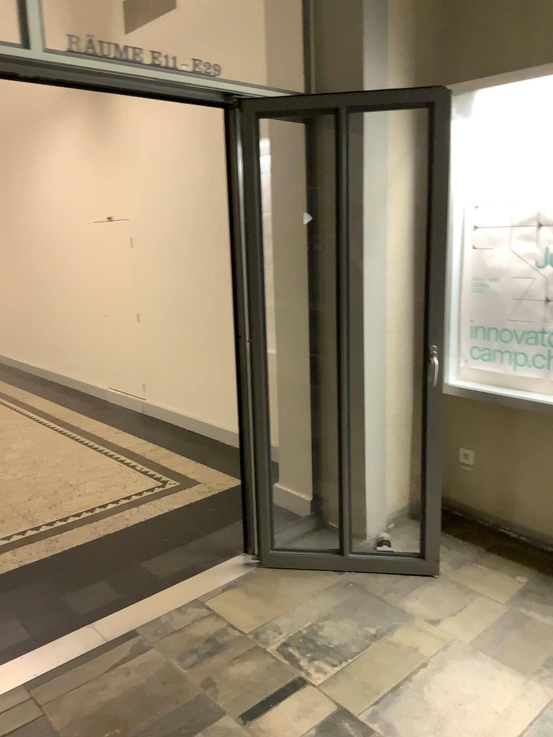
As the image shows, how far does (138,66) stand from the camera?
2.33 m

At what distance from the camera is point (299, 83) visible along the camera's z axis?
9.88ft

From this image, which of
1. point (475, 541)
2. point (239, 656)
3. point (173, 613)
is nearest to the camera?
point (239, 656)

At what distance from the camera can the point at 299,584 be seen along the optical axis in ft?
9.15

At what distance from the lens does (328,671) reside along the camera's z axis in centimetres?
222

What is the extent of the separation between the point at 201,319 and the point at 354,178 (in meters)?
2.35

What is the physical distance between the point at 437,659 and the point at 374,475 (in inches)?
39.1

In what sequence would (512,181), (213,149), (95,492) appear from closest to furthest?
(512,181) < (95,492) < (213,149)

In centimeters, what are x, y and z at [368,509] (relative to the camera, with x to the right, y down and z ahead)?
(48, 76, 314)

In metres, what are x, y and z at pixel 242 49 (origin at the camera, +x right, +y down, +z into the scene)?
(-0.22, -2.06, 4.05)

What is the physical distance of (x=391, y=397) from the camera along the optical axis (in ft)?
10.1

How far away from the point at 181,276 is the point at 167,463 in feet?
4.89

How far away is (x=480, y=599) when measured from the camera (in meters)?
2.65

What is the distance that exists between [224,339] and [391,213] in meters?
2.26

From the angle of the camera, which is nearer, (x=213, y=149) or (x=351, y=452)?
(x=351, y=452)

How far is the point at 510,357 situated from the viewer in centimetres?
298

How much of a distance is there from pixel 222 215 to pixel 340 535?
8.54ft

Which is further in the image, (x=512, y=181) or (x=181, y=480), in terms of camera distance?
(x=181, y=480)

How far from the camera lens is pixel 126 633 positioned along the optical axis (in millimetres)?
2451

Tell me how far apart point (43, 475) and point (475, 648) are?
2997 mm

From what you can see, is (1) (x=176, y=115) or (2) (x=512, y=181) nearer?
(2) (x=512, y=181)

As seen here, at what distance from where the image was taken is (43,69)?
2.10 m

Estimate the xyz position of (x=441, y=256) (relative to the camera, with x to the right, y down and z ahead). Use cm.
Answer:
(72, -46, 269)
